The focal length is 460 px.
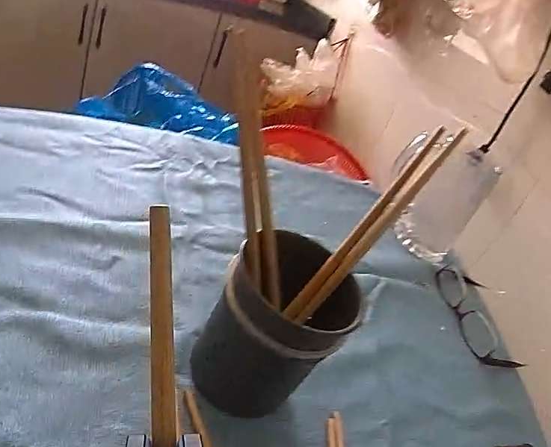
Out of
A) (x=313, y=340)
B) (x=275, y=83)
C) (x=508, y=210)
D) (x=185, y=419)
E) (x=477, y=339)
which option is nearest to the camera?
(x=313, y=340)

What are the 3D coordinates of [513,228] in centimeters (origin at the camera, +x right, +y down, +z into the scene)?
(39.5, -1.3, 69.1)

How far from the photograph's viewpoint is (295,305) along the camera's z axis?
11.16 inches

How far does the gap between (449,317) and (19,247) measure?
44.9 cm

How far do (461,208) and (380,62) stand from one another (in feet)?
2.299

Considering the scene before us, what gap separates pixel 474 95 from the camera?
810 mm

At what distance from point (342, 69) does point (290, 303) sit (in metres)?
1.154

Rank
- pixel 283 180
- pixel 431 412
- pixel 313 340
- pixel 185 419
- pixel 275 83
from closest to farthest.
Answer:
1. pixel 313 340
2. pixel 185 419
3. pixel 431 412
4. pixel 283 180
5. pixel 275 83

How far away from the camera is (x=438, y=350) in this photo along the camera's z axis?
17.41 inches

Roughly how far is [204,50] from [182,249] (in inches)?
44.49

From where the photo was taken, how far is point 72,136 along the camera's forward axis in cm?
47.9

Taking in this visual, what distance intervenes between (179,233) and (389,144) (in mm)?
762

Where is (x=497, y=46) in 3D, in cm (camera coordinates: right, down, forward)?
(37.7, -30.6, 66.1)

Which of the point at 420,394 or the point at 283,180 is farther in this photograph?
the point at 283,180

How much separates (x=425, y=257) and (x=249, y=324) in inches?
15.65

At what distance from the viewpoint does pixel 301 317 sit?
0.282 meters

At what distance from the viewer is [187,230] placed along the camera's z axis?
41.9 centimetres

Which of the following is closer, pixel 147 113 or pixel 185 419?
pixel 185 419

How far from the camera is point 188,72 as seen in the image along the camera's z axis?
4.572ft

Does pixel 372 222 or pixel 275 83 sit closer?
pixel 372 222

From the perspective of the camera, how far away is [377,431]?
32.4 cm

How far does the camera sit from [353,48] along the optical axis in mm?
1256

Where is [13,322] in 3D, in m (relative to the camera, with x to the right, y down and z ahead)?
(-0.173, 0.061, 0.266)
